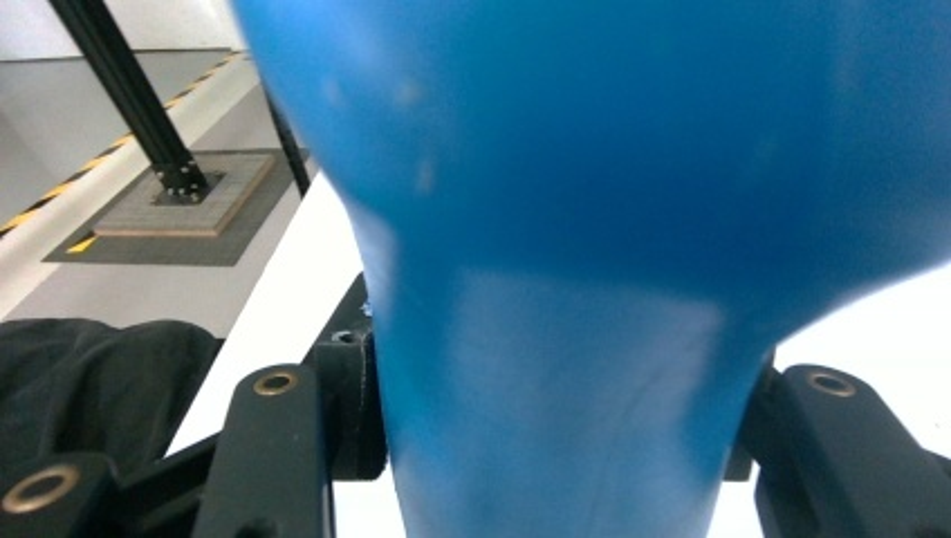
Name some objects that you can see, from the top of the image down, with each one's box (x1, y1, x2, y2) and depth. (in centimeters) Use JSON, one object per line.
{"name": "black metal post", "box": [49, 0, 209, 202], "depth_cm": 136.4}
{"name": "gray floor mat", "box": [45, 150, 292, 267], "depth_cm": 143.5}

